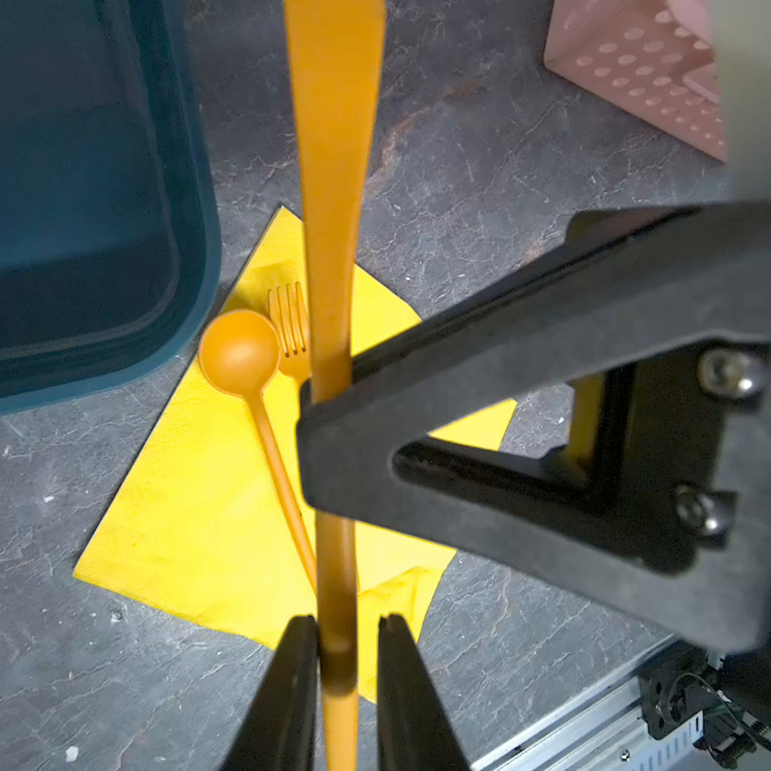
<question>How far is the knife at 331,207 displaced vertically from the end effector's aim, in the end effector frame? I need it in cm. Return JSON. Positive means up.</question>
<answer>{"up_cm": 8.0}</answer>
<question>Determine the left-right offset of the tub at 208,207 from the fingertips. I need it in cm. Return JSON. Positive means right.</question>
<answer>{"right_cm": -4.8}</answer>
<question>Give the along-axis distance from the fingertip plane to the tub at 208,207. I need it in cm. Return JSON.</question>
<answer>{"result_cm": 11.1}</answer>
